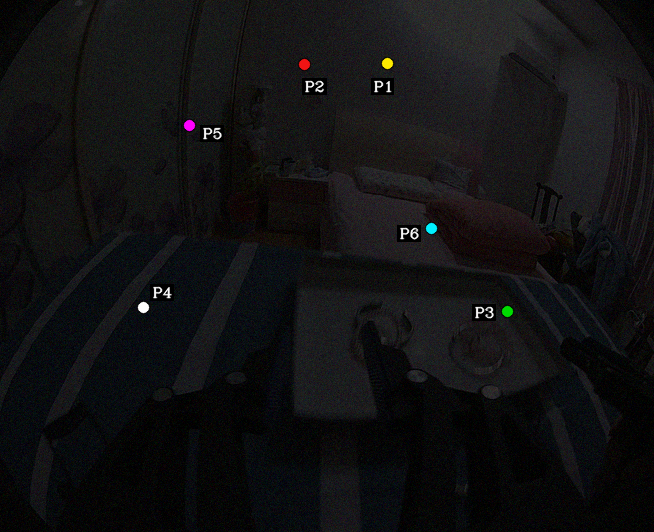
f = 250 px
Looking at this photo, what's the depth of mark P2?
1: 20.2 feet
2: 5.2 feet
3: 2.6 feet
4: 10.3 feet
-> 2: 5.2 feet
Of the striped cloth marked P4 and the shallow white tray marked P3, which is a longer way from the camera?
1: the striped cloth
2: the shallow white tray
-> 2: the shallow white tray
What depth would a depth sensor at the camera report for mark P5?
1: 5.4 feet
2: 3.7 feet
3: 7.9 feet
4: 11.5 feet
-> 2: 3.7 feet
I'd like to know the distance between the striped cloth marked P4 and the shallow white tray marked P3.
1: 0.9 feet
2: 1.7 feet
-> 2: 1.7 feet
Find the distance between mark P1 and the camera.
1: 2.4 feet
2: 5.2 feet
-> 2: 5.2 feet
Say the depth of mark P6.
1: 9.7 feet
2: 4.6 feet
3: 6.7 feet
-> 2: 4.6 feet
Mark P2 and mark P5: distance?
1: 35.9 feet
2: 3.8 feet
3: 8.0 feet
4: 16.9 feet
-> 2: 3.8 feet
